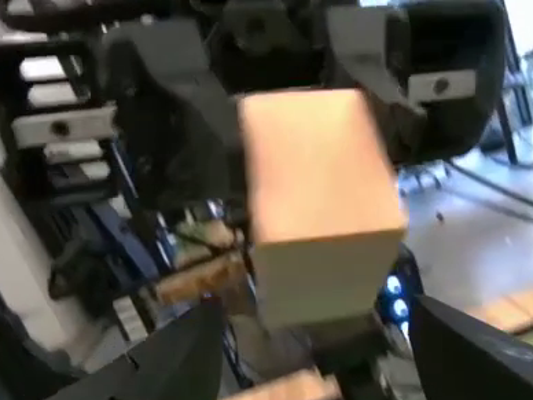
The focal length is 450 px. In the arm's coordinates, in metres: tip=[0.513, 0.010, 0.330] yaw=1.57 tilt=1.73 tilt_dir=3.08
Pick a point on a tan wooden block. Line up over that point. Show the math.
Tan wooden block: pixel (316, 193)
Going straight down, the gripper lands at: (328, 319)
Error right in the picture ≈ 0.007 m (measured in the arm's xy plane; from this camera angle, the point appears left of the landing spot)
Error up in the picture ≈ -0.009 m (measured in the arm's xy plane; from this camera angle, the point appears above the landing spot)
Picture right, in the arm's axes = (cos(yaw), sin(yaw)) = (cos(1.57), sin(1.57)) = (0.001, 1.000)
Picture up, in the arm's axes = (-sin(yaw), cos(yaw)) = (-1.000, 0.001)
Move = error right · picture right + error up · picture up = 0.007 · (0.001, 1.000) + (-0.009) · (-1.000, 0.001) = (0.009, 0.007) m
New position = tip + move = (0.513, 0.010) + (0.009, 0.007) = (0.522, 0.017) m
Distance to move = √(0.009² + 0.007²) = 0.011 m
Lined up already (within 0.02 m)? 0.011 < 0.02, so yes
